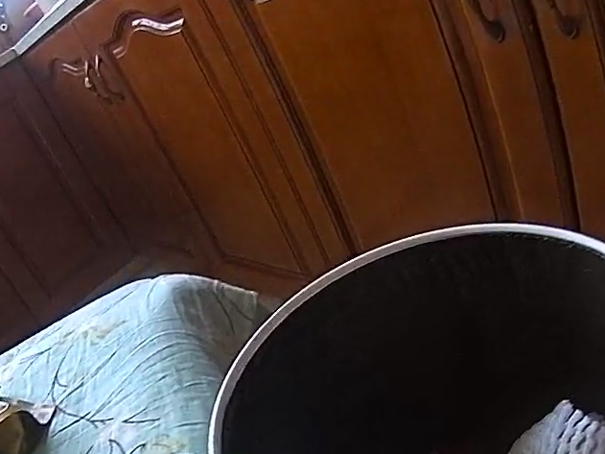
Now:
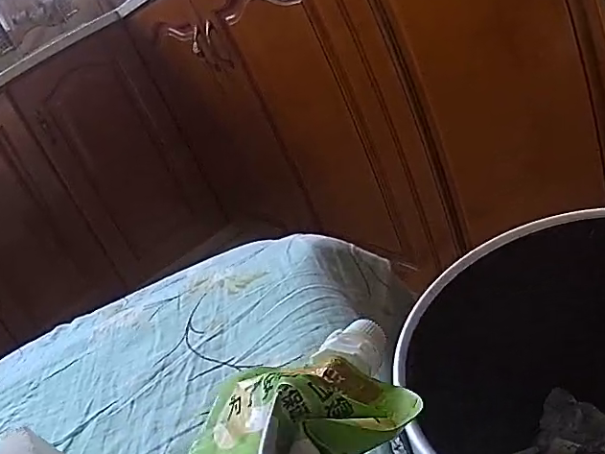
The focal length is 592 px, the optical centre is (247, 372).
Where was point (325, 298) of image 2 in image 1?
[174, 344]
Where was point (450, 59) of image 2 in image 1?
[325, 77]
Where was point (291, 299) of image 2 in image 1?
[143, 349]
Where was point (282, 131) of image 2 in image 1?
[176, 161]
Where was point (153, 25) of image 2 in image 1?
[48, 61]
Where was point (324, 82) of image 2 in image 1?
[209, 109]
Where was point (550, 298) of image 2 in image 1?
[395, 327]
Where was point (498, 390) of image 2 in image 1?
[347, 425]
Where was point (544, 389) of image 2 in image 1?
[403, 417]
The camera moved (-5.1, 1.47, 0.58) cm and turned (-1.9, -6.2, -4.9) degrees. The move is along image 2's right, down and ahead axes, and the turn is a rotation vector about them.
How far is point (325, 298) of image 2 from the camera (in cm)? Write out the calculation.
Match in image 1: (174, 344)
Lens distortion: small
Without the rotation = (174, 344) rotated by (1.9, 6.2, 4.9) degrees = (242, 321)
Shift in x = 242 - 325 = -83 px
Pixels from centre = 242 - 247 = -5 px
Depth = (focal length · move right - pixels from centre · move ahead) / shift = (592 · (-5.1) - (-5) · 0.58) / (-83) = (-3019.2 - (-2.9)) / (-83) = -3016.3 / (-83) = 36.3 cm
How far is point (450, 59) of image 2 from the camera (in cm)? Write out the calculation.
Match in image 1: (325, 77)
Lens distortion: too large to triangulate
Estimated depth ≈ 59.7 cm
